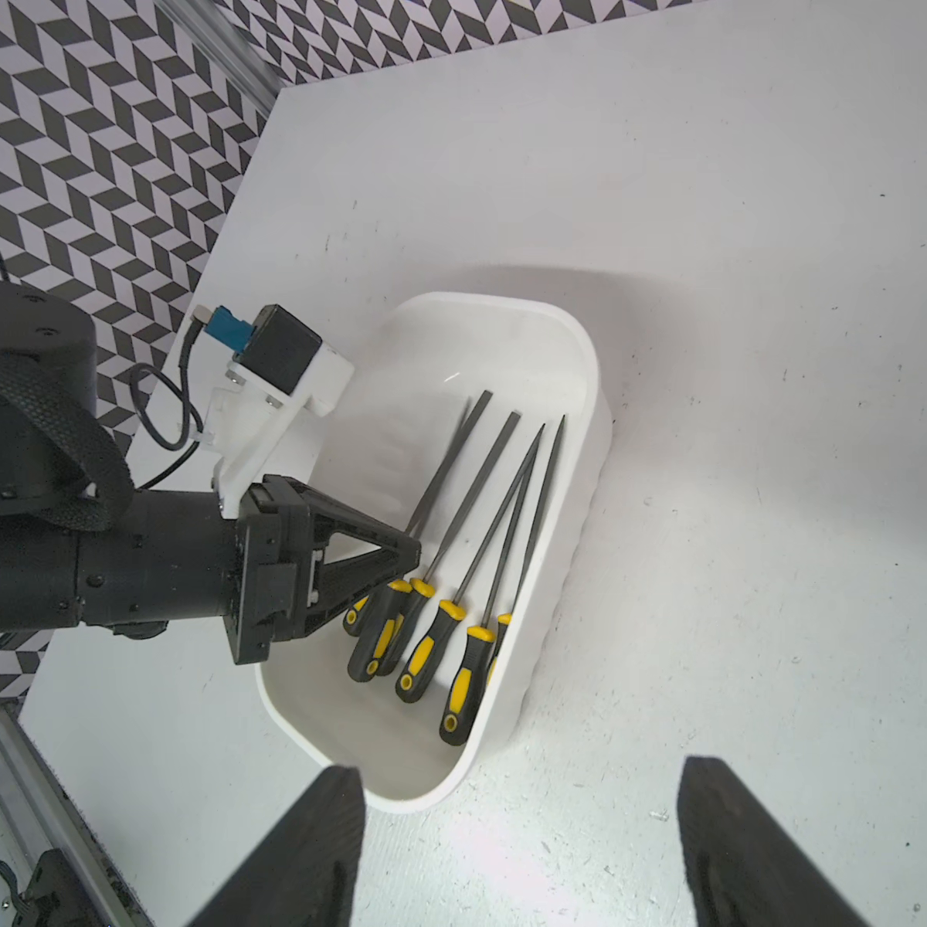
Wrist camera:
Question: What is the depth value of the handle seen at [420, 667]? [cm] Number only.
Answer: 30.1

Question: Figure out whether the handle seen at [420, 667] lies left or right of the hand.
Answer: left

